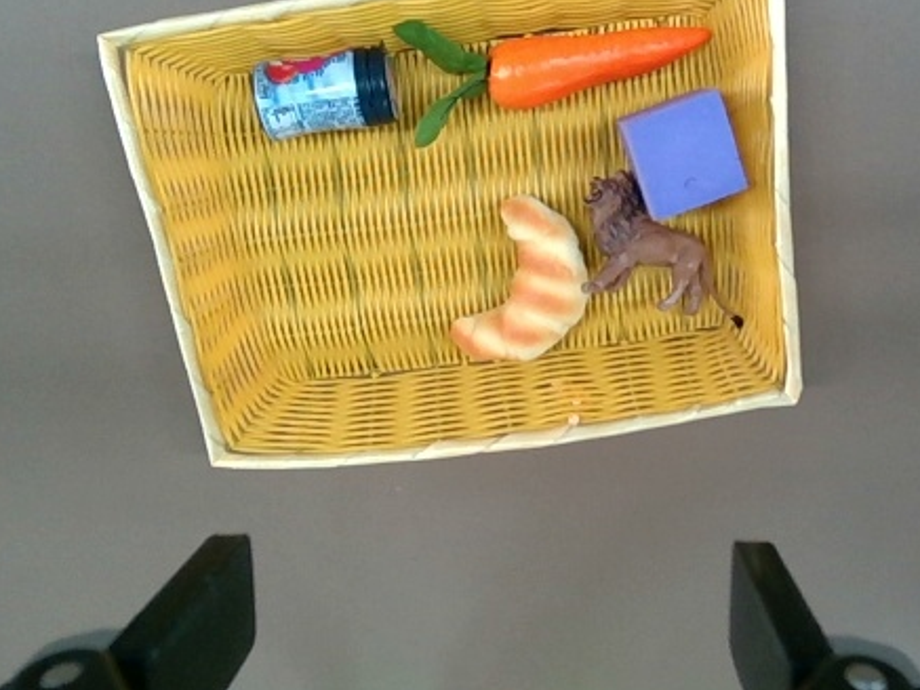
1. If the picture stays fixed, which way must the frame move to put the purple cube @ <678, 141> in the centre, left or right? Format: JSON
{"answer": "right"}
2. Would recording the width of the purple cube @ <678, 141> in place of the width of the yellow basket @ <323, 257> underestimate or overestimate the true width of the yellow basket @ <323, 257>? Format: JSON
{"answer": "underestimate"}
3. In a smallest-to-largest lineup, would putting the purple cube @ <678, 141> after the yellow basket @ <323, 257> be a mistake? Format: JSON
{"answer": "yes"}
